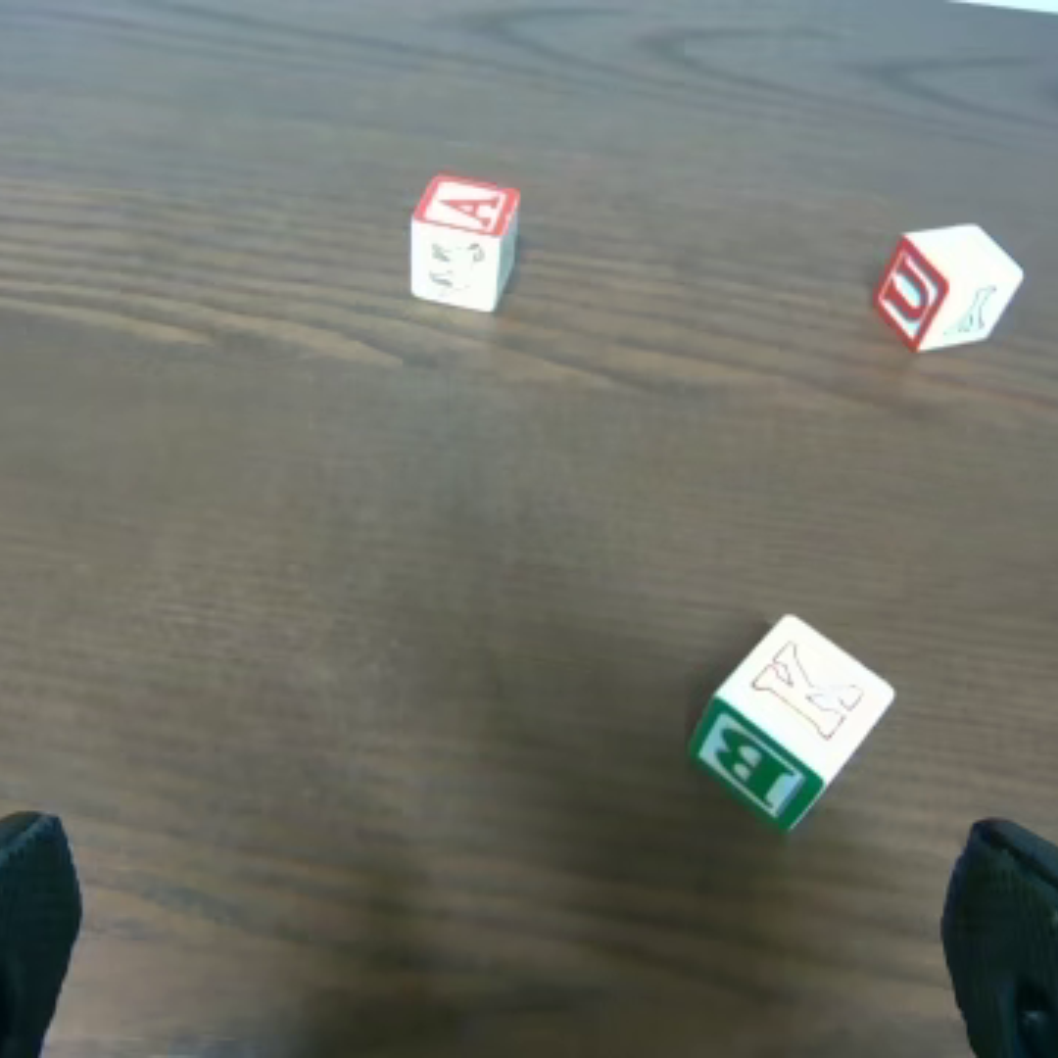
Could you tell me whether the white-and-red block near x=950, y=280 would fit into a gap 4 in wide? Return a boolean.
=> True
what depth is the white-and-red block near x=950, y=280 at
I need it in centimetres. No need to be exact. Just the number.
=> 31
